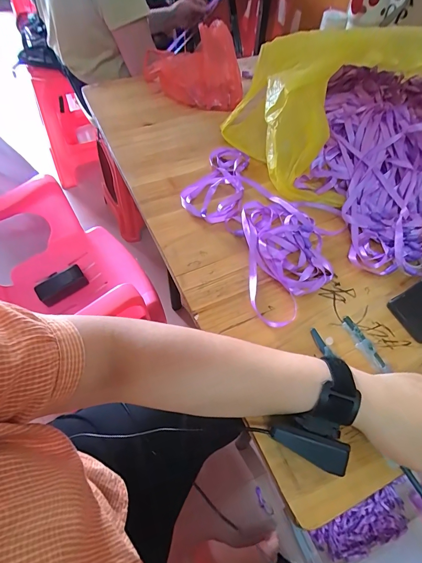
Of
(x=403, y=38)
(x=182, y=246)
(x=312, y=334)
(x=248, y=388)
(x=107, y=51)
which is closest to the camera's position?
(x=248, y=388)

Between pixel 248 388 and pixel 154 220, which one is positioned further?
pixel 154 220

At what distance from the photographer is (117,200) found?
144.7 centimetres

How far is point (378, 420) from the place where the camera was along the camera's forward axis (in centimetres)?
28.1

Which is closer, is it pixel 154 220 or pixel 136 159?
pixel 154 220

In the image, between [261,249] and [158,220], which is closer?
[261,249]

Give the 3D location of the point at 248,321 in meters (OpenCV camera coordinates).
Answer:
(0.045, 0.048, 0.396)

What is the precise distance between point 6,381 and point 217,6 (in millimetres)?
1159

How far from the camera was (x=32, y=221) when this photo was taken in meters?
1.14

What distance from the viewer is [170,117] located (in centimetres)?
68.0

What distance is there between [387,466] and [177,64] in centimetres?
72.1

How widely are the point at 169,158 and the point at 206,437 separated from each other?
46.9 centimetres

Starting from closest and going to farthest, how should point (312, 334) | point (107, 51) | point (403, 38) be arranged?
point (312, 334) < point (403, 38) < point (107, 51)

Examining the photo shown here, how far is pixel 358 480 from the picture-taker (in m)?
0.30

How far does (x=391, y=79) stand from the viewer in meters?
0.64

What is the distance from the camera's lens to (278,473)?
1.007 ft

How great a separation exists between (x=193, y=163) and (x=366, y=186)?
0.28 metres

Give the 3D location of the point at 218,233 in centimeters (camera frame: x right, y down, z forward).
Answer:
(1.0, -7.1, 48.2)

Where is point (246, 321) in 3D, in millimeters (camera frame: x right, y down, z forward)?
(43, 48, 397)

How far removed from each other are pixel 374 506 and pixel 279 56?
106.5 cm

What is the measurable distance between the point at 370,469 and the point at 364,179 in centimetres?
37.5

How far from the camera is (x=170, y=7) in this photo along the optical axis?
92.9cm

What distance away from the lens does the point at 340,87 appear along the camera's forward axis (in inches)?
24.98
